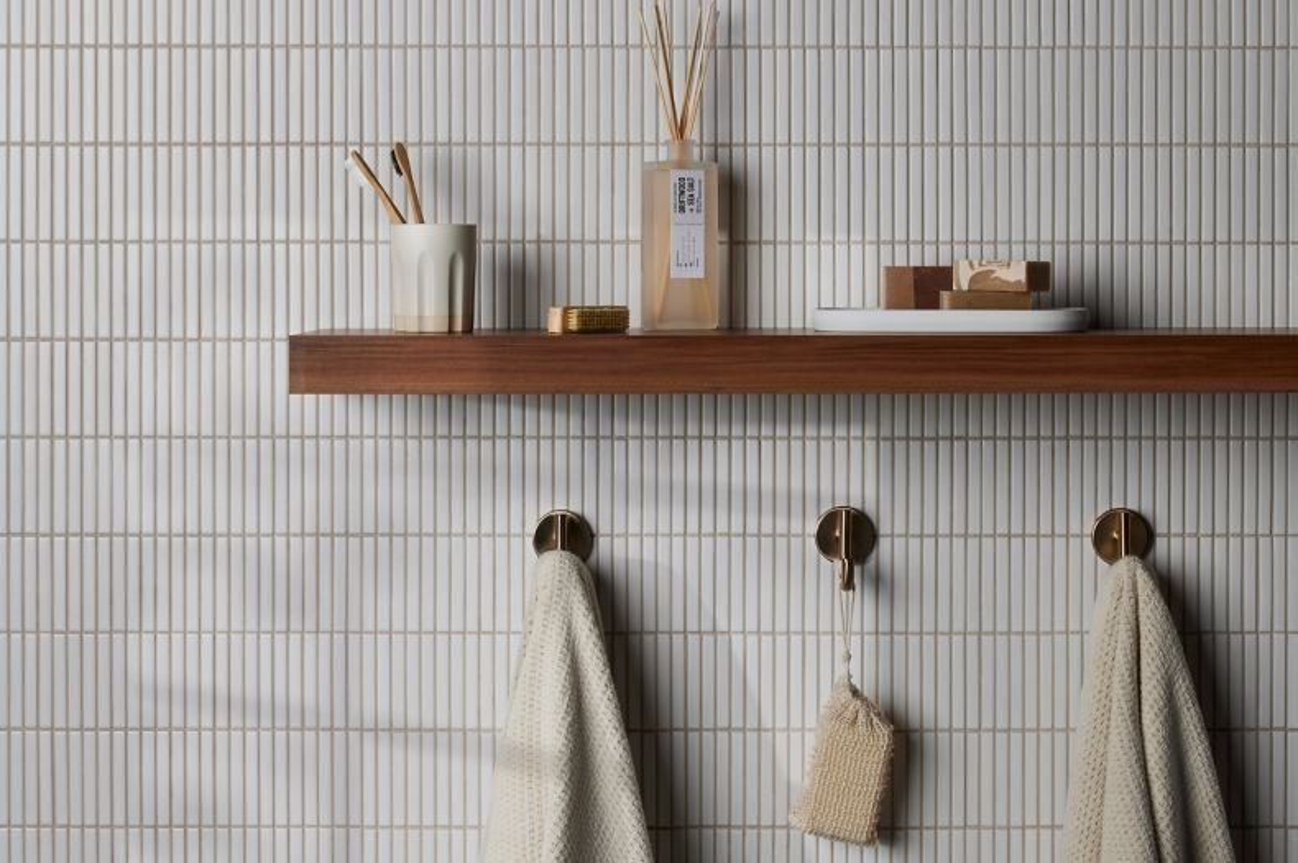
Q: Quick one: is the frosted glass bottle at pixel (679, 242) under 0.03 m wide? Answer yes or no.
A: no
Q: Quick one: is the ceramic tumbler under 0.05 m wide? Answer yes or no.
A: no
Q: Estimate the physical length of the white oval tray from the picture. Answer in m.
A: 0.26
